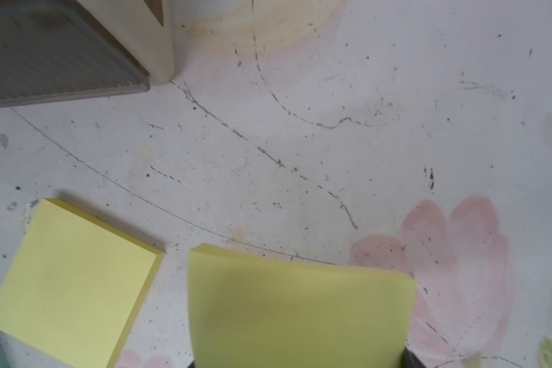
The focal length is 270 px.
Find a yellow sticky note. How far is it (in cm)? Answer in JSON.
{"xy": [82, 272], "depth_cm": 16.4}
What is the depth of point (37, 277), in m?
0.16
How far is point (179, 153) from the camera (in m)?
0.18
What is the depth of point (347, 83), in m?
0.18
